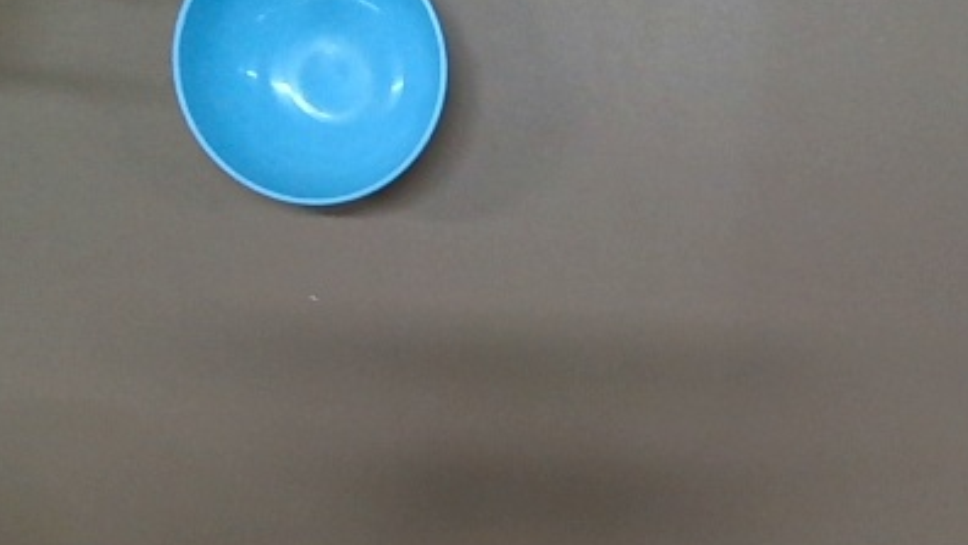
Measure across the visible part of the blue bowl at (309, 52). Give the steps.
Physical size ≈ 13.5 cm
Edge pixels: (174, 64), (446, 64)
Size in pixels = 446 - 174 = 272 px
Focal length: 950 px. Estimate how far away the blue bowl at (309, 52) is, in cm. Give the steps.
Depth = focal length * physical size / size in pixels = 950 * 13.5 / 272 = 47.2 cm
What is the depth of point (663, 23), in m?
0.512
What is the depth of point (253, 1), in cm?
48.1
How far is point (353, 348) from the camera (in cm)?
54.1
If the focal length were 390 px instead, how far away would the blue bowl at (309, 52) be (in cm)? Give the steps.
Depth = focal length * physical size / size in pixels = 390 * 13.5 / 272 = 19.4 cm
